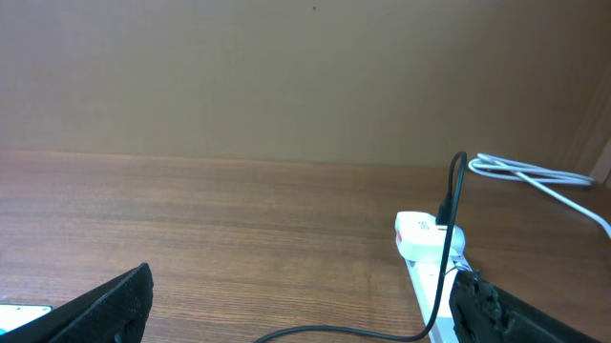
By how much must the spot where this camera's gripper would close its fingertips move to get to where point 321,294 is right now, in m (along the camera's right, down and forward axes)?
(0.020, 0.097, 0.234)

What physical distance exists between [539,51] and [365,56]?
0.983 ft

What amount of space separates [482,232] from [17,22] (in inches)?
33.66

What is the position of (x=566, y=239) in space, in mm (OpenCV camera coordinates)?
(368, 96, 427)

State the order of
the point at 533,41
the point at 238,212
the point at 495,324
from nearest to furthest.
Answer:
the point at 495,324, the point at 238,212, the point at 533,41

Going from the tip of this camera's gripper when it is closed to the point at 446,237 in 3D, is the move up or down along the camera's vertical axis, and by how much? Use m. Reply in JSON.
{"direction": "down", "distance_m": 0.031}

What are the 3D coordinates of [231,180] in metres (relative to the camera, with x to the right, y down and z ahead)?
(-0.129, 0.018, 0.563)

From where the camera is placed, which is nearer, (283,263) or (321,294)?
(321,294)

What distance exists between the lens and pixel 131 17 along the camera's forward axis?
54.0cm

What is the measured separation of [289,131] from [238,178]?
141 mm

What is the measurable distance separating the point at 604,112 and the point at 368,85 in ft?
1.448

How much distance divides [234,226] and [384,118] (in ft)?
1.147

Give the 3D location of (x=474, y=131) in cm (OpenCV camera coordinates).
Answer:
(33.5, -7.7, 59.8)

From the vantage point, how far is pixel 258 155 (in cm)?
64.5

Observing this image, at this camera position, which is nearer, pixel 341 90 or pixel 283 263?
pixel 283 263

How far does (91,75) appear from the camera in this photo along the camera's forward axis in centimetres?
58.9

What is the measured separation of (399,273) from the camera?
35.9cm

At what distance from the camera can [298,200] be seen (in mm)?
505

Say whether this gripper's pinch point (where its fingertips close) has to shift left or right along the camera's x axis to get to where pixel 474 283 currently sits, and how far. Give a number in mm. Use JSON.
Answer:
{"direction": "right", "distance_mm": 47}

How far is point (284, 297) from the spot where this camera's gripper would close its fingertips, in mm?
249

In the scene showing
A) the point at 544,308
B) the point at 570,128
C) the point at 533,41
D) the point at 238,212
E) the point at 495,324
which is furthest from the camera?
the point at 570,128

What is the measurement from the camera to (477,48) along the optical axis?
53.3 cm

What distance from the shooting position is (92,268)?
1.166ft

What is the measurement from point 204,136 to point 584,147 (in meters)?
0.753

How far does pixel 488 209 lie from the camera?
0.495 m

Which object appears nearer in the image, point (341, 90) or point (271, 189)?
point (271, 189)

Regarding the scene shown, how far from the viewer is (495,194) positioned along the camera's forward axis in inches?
21.21
